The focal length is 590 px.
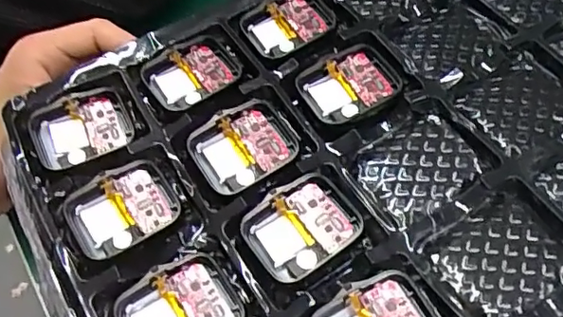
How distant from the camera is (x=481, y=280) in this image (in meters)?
0.222

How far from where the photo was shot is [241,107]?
0.865ft

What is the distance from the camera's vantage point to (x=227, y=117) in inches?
10.36

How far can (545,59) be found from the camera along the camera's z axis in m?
0.277

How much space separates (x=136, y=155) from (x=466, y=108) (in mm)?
149

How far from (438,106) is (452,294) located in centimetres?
8.5

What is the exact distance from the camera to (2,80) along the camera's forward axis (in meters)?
0.321

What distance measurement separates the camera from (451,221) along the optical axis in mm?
237

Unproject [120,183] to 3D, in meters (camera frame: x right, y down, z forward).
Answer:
(-0.068, 0.011, 0.250)

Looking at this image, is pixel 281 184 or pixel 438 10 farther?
pixel 438 10

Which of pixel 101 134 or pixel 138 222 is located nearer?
pixel 138 222

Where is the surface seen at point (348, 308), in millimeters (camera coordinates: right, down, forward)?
(24, 55, 216)

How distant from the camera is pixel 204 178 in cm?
25.2

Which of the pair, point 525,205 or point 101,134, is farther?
point 101,134

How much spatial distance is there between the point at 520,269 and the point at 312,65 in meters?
0.129

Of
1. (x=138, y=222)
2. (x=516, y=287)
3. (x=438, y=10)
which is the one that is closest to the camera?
(x=516, y=287)

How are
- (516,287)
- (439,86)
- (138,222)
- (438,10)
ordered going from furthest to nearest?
(438,10) > (439,86) > (138,222) > (516,287)

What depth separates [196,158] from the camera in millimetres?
257

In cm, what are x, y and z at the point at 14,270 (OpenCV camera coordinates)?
(-48.3, 20.2, 106.8)

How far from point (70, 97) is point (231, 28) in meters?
0.085

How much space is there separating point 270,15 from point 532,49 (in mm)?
128

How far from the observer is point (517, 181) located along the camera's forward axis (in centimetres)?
23.9
